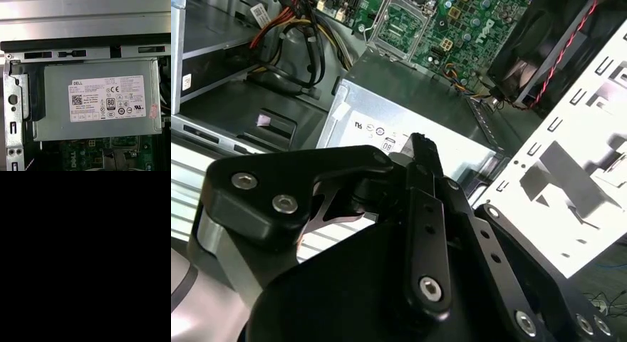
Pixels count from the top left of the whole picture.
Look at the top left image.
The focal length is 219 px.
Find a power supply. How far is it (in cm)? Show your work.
Location: (101, 100)
Edges: (45, 102), (158, 95)
Size in the image = √((158 − 45)² + (102 − 95)²) = 113 px
Actual size ≈ 11.6 cm
Depth = focal length × actual size ÷ size in the image = 219 × 11.6 ÷ 113 = 22.5 cm
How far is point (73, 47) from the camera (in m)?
0.214
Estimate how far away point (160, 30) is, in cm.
38.9
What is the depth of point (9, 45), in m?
0.209
